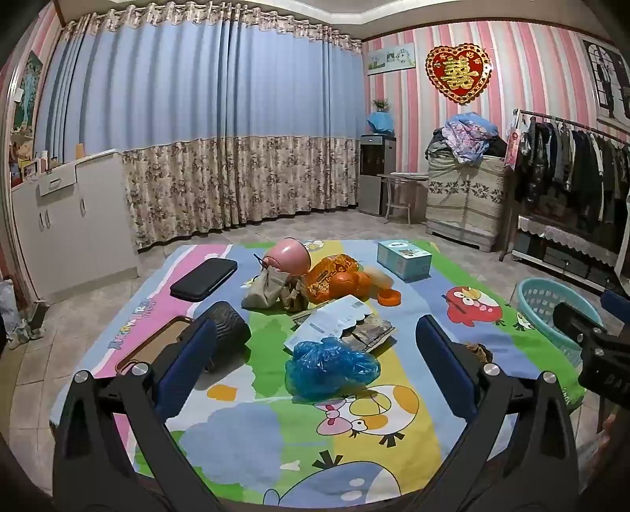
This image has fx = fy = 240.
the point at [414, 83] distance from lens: 2.274 meters
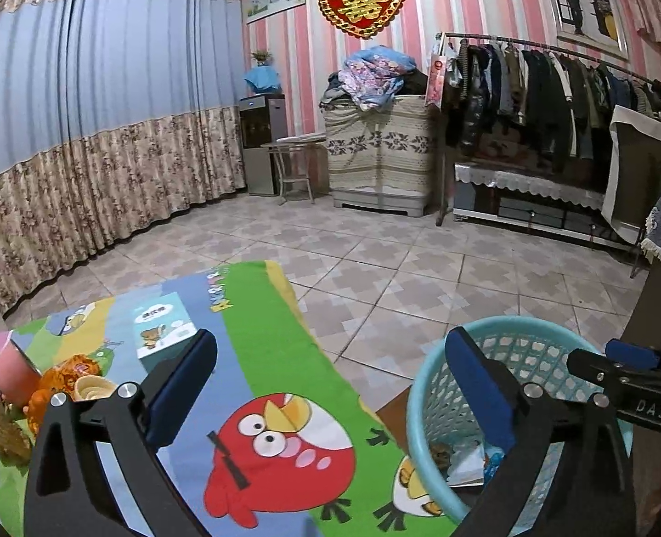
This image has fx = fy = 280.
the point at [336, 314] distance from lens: 1.086 meters
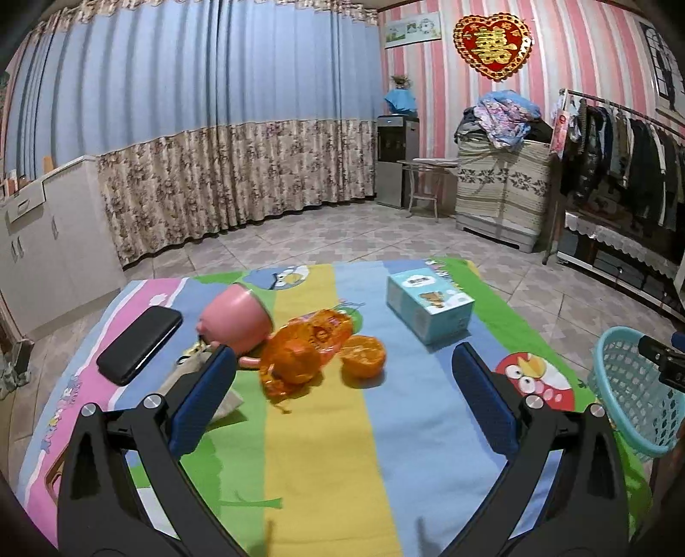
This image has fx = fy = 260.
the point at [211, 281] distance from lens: 0.445 meters
